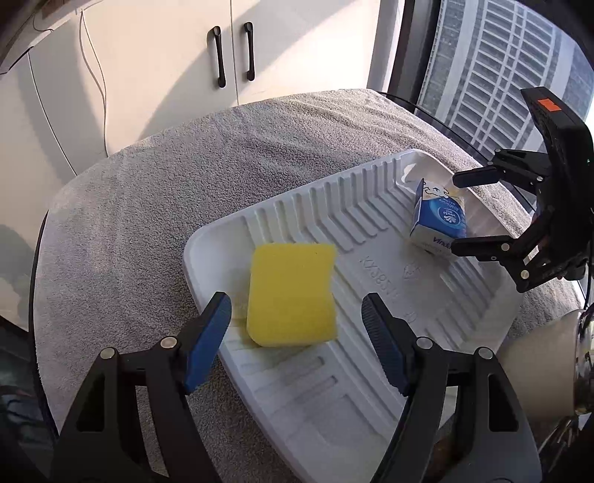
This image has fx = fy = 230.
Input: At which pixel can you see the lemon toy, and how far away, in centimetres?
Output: Not in the image
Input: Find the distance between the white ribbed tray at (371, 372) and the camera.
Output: 12.7 cm
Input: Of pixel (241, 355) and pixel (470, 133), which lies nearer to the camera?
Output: Pixel (241, 355)
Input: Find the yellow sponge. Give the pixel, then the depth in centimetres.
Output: (291, 294), 13.2 cm
